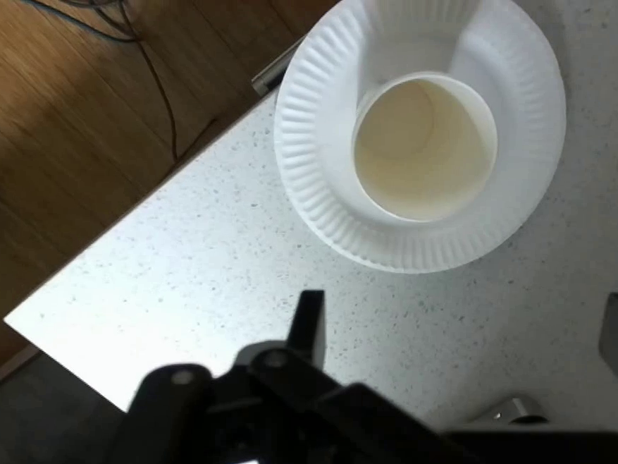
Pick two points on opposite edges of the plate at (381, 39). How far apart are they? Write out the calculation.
Real size ≈ 23.0 cm
Edge pixels: (274, 136), (564, 136)
Apparent size = 564 - 274 = 290 px
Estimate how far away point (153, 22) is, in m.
1.12
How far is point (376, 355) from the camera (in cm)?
49.3
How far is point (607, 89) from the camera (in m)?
0.41
